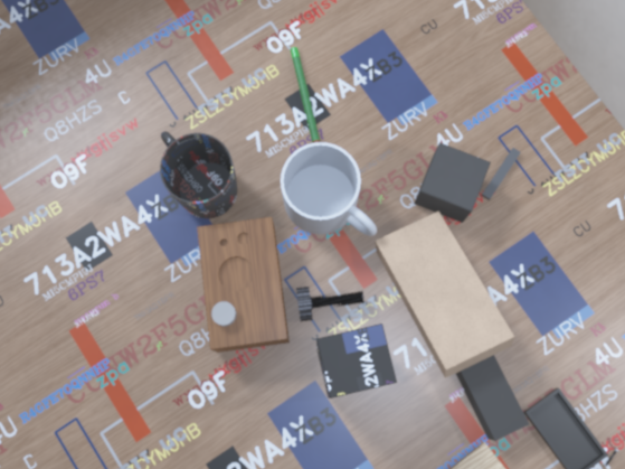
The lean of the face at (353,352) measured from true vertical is 90 deg.
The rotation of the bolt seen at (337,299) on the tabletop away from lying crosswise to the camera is 7 deg.
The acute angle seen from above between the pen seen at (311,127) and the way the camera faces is 11 deg.
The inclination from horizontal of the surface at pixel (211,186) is 0 deg.
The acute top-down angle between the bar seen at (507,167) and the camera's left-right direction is 56 deg.
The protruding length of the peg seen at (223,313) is 1.4cm.
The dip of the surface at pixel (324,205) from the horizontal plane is 0 deg.
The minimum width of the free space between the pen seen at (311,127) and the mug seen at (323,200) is 1.0cm.
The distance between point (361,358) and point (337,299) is 17.4cm.
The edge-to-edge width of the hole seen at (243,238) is 1.4cm.
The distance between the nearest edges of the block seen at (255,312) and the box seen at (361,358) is 3.2cm.
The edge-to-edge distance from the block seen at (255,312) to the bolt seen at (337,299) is 1.5cm.
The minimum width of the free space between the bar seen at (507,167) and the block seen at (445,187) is 0.9cm.
